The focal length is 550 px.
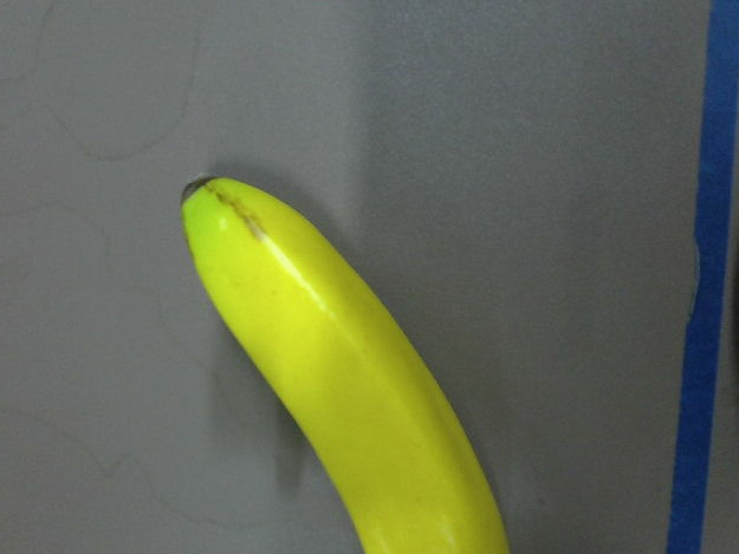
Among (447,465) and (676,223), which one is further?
(676,223)

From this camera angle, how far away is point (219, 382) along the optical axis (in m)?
0.191

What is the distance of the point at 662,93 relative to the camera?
16.9 centimetres

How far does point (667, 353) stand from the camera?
0.171 meters

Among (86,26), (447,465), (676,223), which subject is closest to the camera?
(447,465)

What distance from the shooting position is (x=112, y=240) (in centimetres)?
19.5

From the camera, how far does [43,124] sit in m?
0.197

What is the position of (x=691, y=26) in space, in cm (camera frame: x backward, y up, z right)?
(-16.7, 7.7, 9.9)

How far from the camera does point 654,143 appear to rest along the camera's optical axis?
0.170 m

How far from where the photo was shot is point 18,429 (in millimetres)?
202

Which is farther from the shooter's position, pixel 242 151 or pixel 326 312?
pixel 242 151

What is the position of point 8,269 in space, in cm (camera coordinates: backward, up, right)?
(-20.1, 0.3, -13.3)

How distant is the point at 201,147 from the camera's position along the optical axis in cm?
18.9

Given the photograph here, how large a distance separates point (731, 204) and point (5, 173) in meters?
0.248

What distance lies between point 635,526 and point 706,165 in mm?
116

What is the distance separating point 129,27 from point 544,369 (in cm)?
18.4

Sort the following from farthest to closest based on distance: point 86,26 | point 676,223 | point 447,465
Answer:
point 86,26 → point 676,223 → point 447,465

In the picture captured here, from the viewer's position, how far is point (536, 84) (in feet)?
0.570

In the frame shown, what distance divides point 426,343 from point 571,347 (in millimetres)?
46

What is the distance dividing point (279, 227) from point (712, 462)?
152 millimetres

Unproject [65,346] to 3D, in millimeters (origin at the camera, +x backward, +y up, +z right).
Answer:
(-198, -25, -111)

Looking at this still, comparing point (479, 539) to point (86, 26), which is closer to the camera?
point (479, 539)

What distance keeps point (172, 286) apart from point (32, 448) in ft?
0.270
